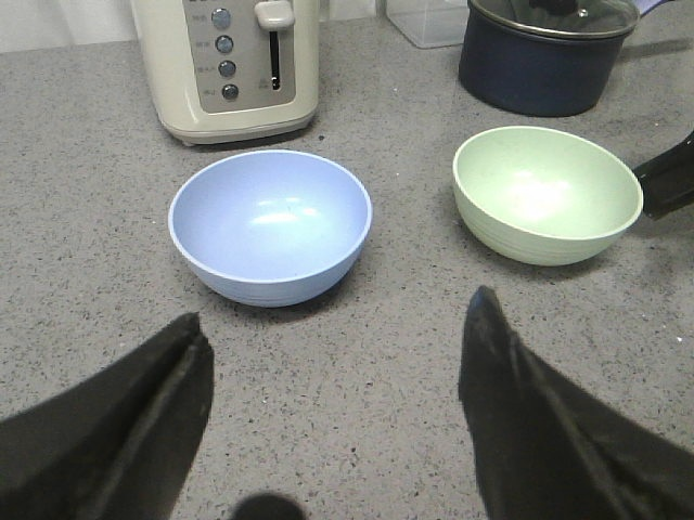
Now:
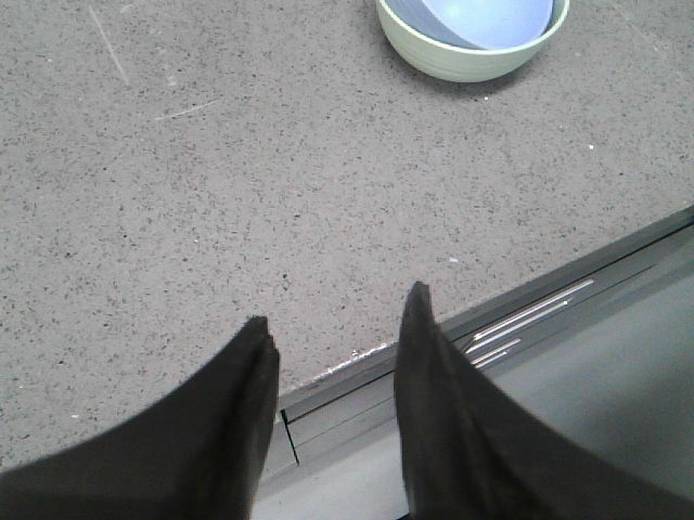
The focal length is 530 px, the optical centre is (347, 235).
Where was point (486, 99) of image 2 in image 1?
[562, 283]
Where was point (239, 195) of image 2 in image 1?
[311, 357]
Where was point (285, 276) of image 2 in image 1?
[354, 450]
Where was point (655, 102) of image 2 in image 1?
out of view
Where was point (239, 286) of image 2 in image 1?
[304, 456]
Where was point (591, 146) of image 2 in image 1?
[679, 339]
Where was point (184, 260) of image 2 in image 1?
[250, 421]
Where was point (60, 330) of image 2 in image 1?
hidden
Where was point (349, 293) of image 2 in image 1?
[423, 477]
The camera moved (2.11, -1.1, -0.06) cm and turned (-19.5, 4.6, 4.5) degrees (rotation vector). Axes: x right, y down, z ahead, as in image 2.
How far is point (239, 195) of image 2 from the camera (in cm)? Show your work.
Match in image 1: (311, 357)
Lens distortion: small
Without the rotation = (311, 357) rotated by (19.5, -4.6, -4.5) degrees = (271, 179)
Parallax in x = 271 - 239 = 32 px
Pixels from centre = 271 - 347 = -76 px
Depth = (focal length * move right - pixels from centre * move ahead) / parallax = (530 * 2.11 - (-76) * (-0.06)) / 32 = (1118.3 - 4.56) / 32 = 1113.74 / 32 = 34.8 cm
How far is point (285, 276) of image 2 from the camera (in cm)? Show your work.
Match in image 1: (354, 450)
Lens distortion: small
Without the rotation = (354, 450) rotated by (19.5, -4.6, -4.5) degrees = (321, 260)
Parallax in x = 321 - 285 = 36 px
Pixels from centre = 321 - 347 = -26 px
Depth = (focal length * move right - pixels from centre * move ahead) / parallax = (530 * 2.11 - (-26) * (-0.06)) / 36 = (1118.3 - 1.56) / 36 = 1116.74 / 36 = 31.0 cm
